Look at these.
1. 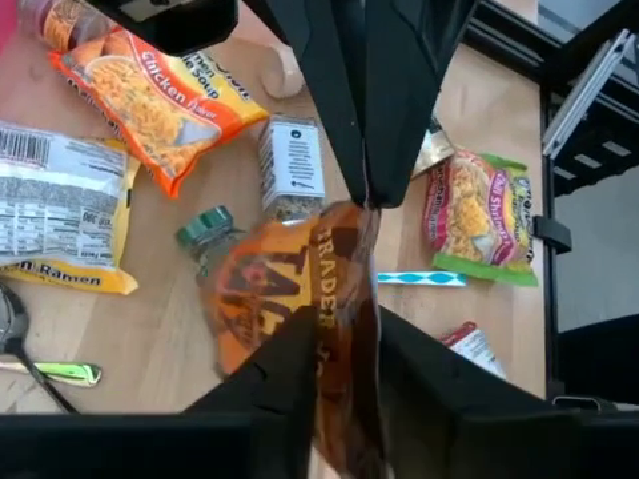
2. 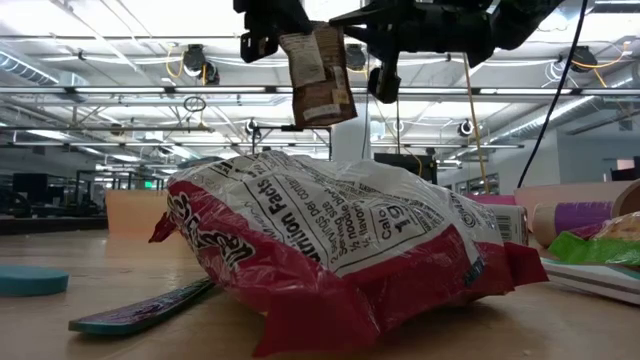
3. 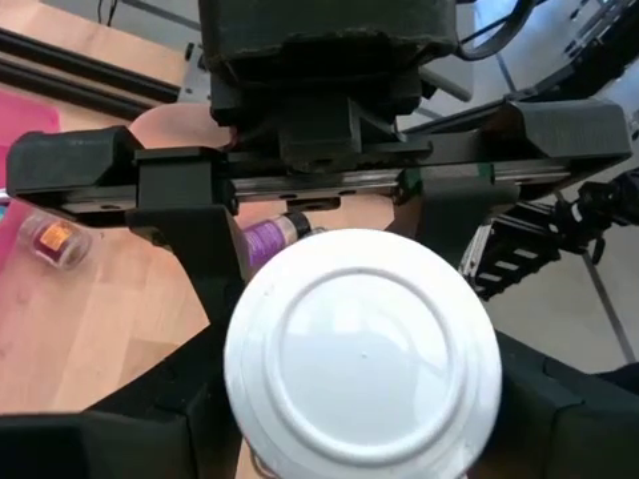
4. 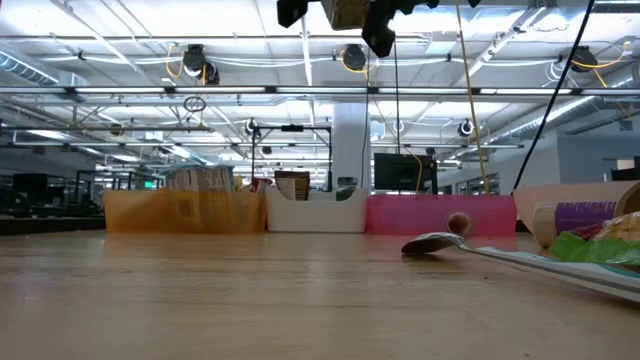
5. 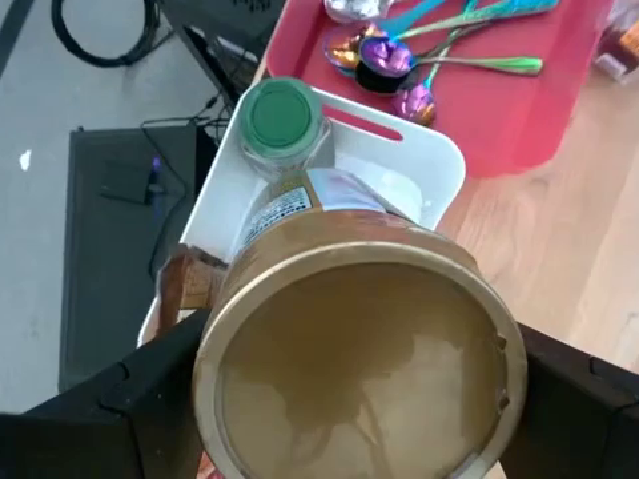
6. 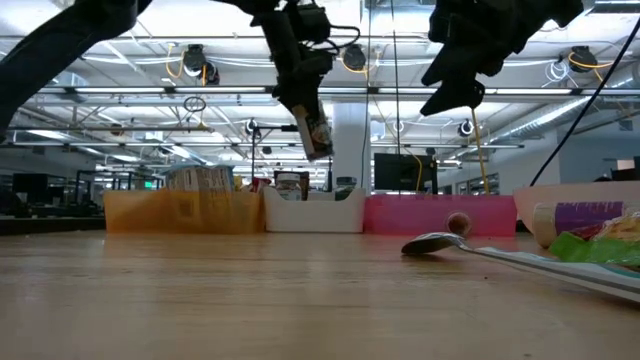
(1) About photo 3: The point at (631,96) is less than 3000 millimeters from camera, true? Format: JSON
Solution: {"value": false}
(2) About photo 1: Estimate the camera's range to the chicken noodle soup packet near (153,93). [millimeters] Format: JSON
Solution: {"value_mm": 315}
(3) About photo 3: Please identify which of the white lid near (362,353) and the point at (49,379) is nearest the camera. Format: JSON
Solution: {"value": "white lid near (362,353)"}
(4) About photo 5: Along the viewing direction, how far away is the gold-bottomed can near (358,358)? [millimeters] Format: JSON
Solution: {"value_mm": 84}
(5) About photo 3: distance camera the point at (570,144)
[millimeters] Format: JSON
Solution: {"value_mm": 123}
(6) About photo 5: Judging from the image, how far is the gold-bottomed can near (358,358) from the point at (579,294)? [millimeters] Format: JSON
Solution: {"value_mm": 284}
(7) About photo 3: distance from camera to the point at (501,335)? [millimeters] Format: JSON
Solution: {"value_mm": 85}
